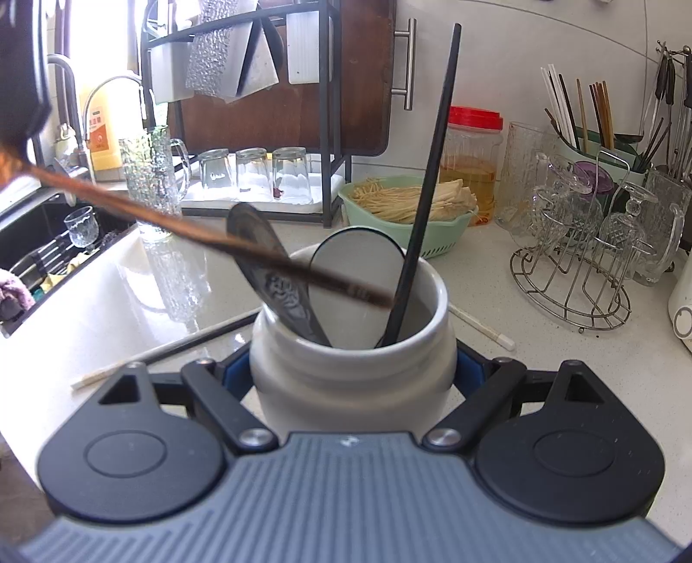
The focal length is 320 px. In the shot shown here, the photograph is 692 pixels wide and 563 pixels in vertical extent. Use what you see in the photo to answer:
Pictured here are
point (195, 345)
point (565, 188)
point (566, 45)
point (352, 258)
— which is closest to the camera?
point (352, 258)

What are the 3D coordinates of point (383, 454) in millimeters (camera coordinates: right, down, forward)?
(6, 34, 51)

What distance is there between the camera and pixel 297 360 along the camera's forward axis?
8.3 centimetres

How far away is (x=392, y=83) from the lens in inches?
16.76

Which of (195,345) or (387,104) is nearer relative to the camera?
(195,345)

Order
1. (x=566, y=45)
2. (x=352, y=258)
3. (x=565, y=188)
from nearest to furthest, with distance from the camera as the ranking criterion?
(x=352, y=258) → (x=565, y=188) → (x=566, y=45)

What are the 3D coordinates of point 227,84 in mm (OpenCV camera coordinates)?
(-171, -252, 367)

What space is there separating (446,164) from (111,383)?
46.6cm

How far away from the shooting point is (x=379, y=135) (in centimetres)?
44.0

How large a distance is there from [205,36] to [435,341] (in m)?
0.470

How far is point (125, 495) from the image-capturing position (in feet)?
0.106

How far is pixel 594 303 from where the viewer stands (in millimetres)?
285

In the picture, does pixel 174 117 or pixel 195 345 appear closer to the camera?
pixel 195 345

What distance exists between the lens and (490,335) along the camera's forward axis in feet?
0.860

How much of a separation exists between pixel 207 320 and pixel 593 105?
1.971ft

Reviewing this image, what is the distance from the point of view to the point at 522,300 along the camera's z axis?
305 mm

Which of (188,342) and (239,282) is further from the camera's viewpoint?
(239,282)

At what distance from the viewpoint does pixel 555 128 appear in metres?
0.382

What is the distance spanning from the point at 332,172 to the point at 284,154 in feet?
0.297

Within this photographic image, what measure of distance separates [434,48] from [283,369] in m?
0.517

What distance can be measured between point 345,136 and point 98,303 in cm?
40.8

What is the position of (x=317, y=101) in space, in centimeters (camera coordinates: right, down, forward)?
(-5.1, -25.1, 44.3)

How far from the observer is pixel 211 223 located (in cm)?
45.1
